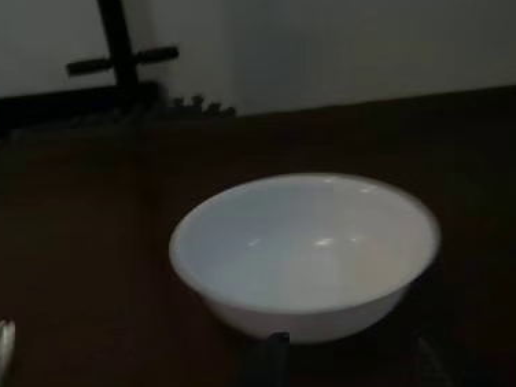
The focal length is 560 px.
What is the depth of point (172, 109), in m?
1.204
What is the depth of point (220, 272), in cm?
35.8
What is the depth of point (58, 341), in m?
0.353
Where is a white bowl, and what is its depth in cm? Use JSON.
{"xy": [306, 255], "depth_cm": 37.5}
